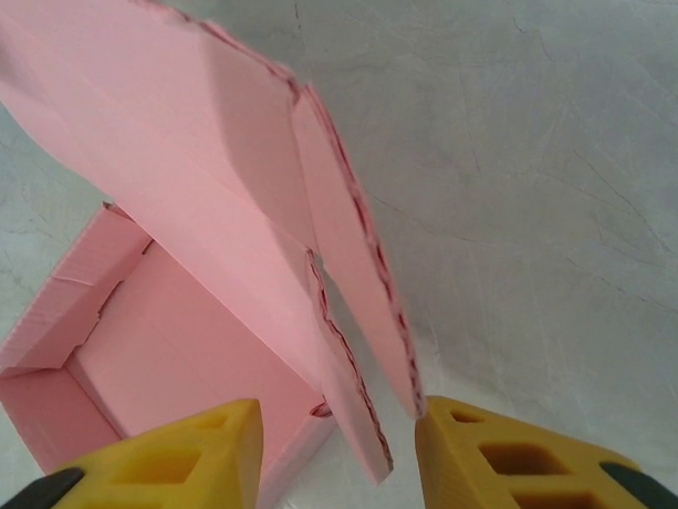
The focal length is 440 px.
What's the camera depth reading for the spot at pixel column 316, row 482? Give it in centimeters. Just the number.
20
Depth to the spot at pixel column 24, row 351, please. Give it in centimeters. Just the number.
22
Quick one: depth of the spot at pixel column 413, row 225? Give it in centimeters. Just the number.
21
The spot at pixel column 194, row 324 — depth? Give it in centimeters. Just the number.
23
